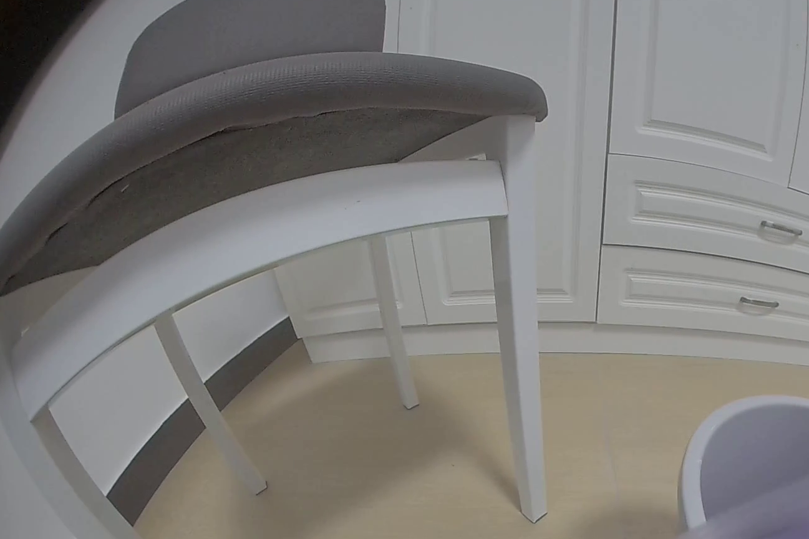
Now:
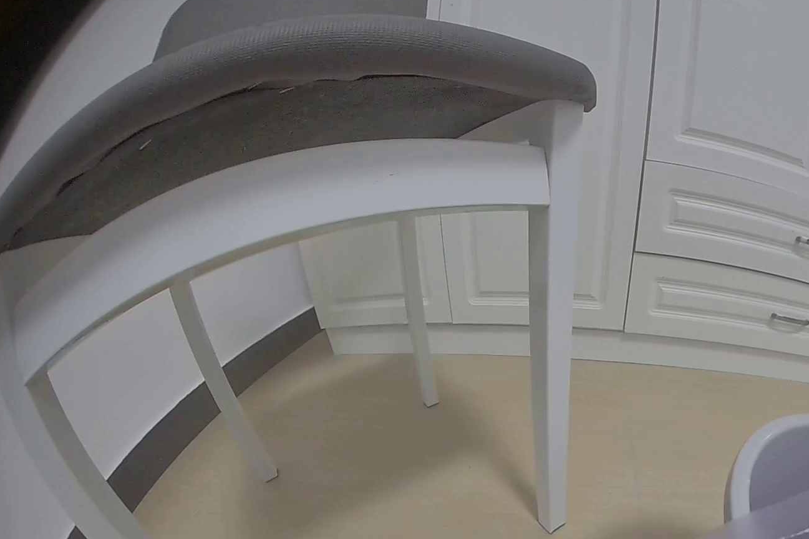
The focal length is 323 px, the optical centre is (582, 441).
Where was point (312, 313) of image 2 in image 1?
[287, 323]
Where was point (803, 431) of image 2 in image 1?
[758, 411]
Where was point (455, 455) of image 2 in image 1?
[437, 454]
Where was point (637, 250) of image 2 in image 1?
[605, 242]
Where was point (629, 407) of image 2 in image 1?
[604, 397]
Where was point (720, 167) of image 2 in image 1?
[683, 157]
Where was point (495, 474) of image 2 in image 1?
[477, 470]
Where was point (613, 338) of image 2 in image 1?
[586, 329]
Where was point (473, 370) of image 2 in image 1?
[450, 370]
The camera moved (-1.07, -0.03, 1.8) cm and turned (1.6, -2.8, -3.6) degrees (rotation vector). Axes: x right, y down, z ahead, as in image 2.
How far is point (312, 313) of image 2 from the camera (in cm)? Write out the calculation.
Match in image 1: (287, 323)
Lens distortion: too large to triangulate
Depth by eye ≈ 83.6 cm
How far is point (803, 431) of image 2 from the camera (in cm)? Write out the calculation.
Match in image 1: (758, 411)
Lens distortion: too large to triangulate
Depth by eye ≈ 19.6 cm
